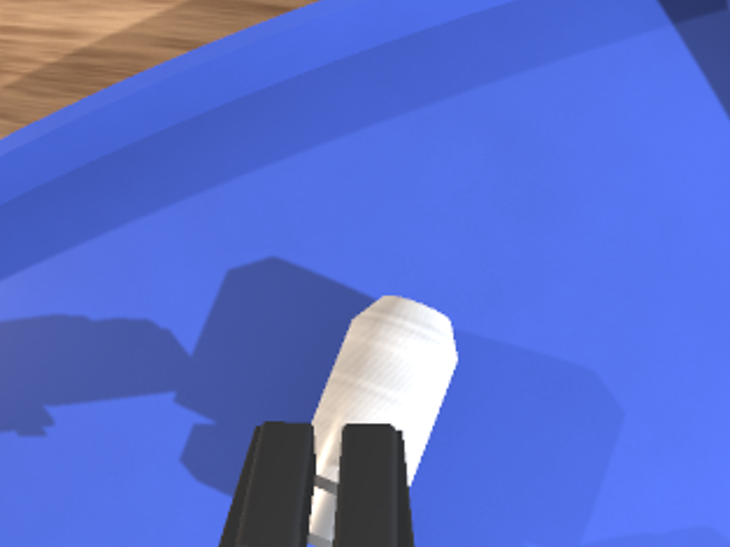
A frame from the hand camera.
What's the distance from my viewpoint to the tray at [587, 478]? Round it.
15 centimetres

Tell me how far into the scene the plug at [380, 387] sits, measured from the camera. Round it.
14 centimetres

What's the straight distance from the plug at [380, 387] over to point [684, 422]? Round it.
7 centimetres

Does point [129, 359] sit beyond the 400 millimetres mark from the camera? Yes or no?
no

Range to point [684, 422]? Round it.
15 centimetres

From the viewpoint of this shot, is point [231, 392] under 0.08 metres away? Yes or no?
no

